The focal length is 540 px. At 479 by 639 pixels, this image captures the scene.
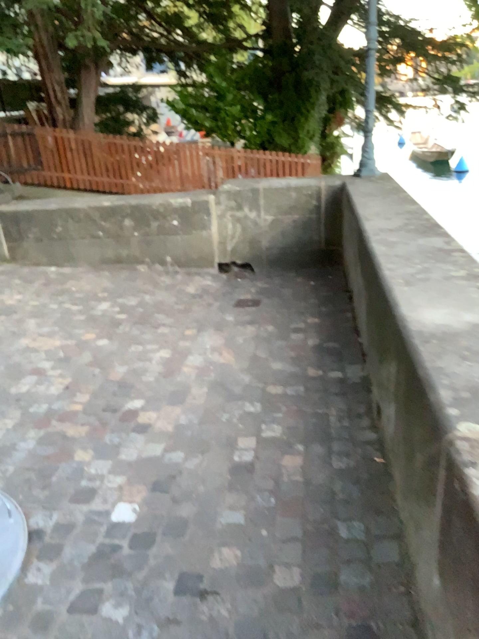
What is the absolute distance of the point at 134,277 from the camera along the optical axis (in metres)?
4.99

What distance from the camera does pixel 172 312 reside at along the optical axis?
13.4ft

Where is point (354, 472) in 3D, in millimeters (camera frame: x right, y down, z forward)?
(472, 649, 2189)

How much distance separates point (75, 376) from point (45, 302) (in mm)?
1422

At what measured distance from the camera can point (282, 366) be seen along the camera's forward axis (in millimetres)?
3139

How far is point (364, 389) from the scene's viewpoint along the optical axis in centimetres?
285

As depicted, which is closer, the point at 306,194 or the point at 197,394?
the point at 197,394

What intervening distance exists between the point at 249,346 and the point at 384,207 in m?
1.27

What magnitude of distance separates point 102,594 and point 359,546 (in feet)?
2.78

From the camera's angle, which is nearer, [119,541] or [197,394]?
[119,541]

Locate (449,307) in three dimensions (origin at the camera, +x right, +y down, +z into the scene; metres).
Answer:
(0.76, -0.02, 1.93)

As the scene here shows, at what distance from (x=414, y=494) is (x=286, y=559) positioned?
0.47m

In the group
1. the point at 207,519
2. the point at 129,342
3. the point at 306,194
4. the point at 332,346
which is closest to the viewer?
the point at 207,519

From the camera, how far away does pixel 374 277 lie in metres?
2.35

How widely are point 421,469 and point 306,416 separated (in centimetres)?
97

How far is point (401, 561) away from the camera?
1716 millimetres

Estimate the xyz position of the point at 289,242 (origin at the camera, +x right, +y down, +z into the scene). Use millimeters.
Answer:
(470, -649, 4957)

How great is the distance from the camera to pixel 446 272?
7.51ft

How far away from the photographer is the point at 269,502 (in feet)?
6.72

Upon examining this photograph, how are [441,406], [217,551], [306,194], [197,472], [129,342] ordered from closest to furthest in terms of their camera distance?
[441,406], [217,551], [197,472], [129,342], [306,194]

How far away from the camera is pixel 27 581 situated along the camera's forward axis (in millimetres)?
1751

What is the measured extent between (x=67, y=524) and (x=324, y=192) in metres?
3.78
